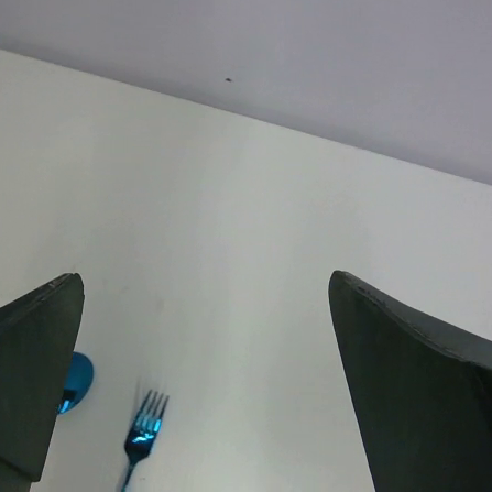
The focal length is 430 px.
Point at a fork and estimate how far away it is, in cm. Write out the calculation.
Position in the image: (145, 426)
Edge pixels: (127, 436), (152, 446)
Apparent size = √((152 − 127)² + (446 − 436)²) = 27 px
True size ≈ 2.3 cm
Distance from the camera = focal length × true size ÷ apparent size = 430 × 2.3 ÷ 27 = 36.6 cm
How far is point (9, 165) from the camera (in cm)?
44.3
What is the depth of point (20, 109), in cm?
47.3
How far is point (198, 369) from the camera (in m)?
0.395
